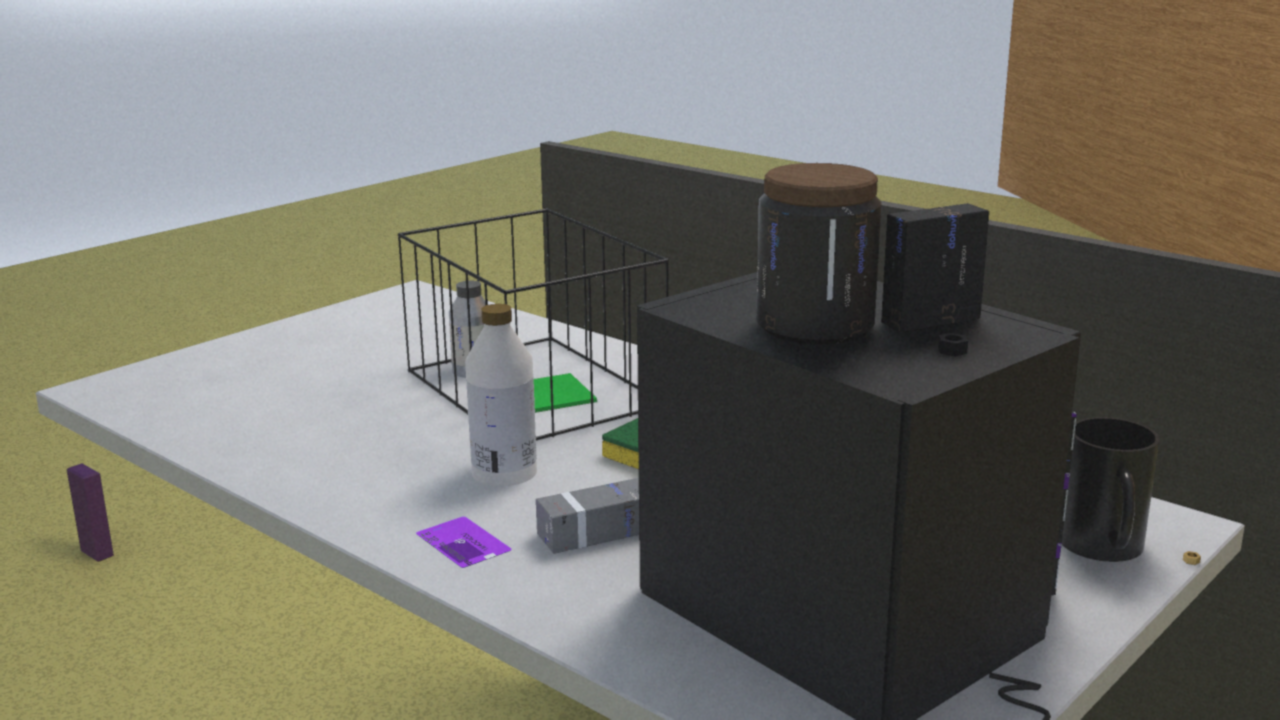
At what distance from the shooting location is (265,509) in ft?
4.32

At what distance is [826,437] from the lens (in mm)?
942

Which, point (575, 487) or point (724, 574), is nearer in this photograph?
point (724, 574)

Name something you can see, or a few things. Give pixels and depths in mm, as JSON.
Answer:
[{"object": "card", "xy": [463, 541], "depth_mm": 1249}, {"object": "jar", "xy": [818, 252], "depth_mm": 959}]

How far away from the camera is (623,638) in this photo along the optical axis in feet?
3.59

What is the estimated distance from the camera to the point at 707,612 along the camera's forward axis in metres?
1.10

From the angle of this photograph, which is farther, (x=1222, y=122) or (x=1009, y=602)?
(x=1222, y=122)

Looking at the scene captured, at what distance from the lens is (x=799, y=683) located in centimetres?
102.8

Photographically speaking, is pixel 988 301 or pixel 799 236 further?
pixel 988 301

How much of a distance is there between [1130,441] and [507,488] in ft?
1.96

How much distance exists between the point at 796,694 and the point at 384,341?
917mm

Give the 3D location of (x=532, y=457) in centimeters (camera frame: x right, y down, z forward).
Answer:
(-11.0, 9.9, 137.0)

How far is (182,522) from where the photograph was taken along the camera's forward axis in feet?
10.32

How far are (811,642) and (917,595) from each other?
0.10m

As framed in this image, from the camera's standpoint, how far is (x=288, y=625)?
2721 mm

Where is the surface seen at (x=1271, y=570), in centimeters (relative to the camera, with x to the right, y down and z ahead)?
(72.9, 24.3, 155.2)

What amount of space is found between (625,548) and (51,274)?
440.1cm

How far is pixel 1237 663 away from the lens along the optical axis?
1611mm
